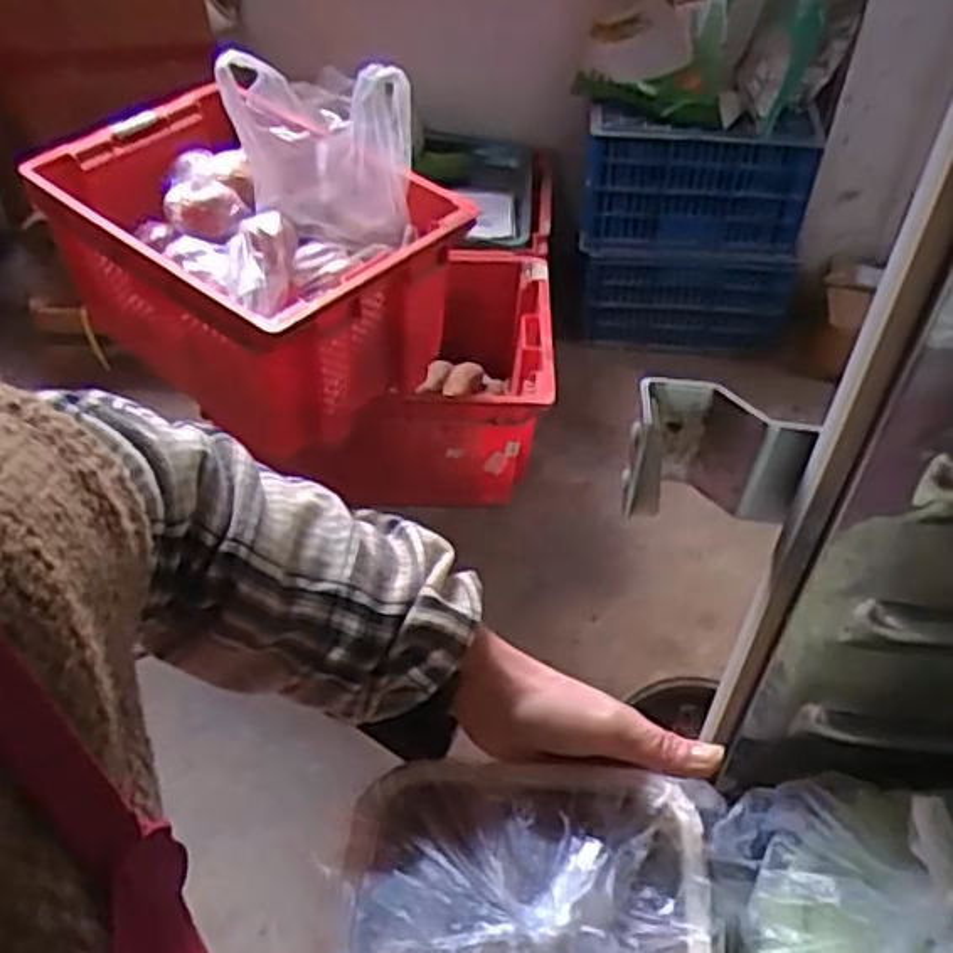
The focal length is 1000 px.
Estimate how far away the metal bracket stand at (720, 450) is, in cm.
39.4
